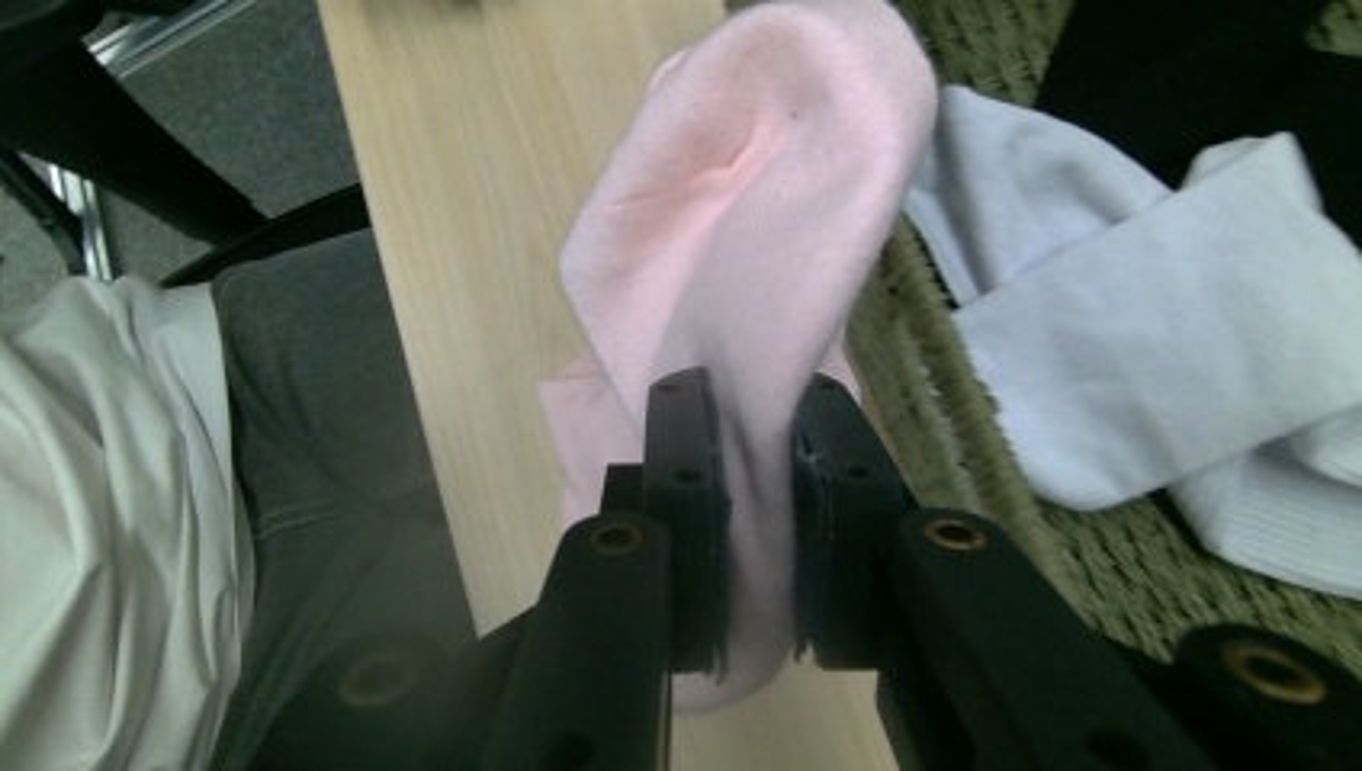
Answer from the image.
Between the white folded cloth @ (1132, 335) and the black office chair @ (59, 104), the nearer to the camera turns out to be the white folded cloth.
